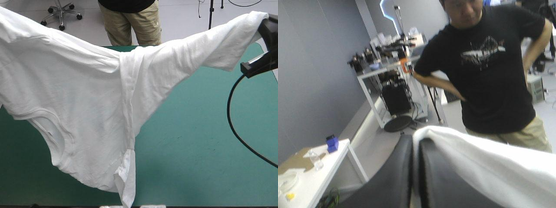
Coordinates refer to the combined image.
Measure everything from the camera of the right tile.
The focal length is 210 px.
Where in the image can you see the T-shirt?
(486, 168)

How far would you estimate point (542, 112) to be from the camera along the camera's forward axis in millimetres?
2137

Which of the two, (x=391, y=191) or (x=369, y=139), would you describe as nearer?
(x=391, y=191)

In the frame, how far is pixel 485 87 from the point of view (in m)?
0.882

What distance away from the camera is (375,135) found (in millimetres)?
2940

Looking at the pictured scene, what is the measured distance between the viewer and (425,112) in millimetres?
2902

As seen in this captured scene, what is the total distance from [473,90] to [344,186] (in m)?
1.709

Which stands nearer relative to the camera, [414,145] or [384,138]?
[414,145]

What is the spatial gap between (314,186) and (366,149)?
150.8cm

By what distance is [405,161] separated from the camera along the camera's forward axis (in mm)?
88

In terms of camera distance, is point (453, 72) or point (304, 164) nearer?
point (453, 72)

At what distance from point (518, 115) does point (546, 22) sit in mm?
388

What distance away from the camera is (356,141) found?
2979 millimetres

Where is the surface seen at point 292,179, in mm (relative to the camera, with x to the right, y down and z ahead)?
(-717, 502, 1263)

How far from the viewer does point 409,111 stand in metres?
3.042

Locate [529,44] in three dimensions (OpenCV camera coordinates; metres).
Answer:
(0.475, -0.203, 0.904)

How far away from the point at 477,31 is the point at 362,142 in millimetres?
2461

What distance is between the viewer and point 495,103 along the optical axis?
922 mm
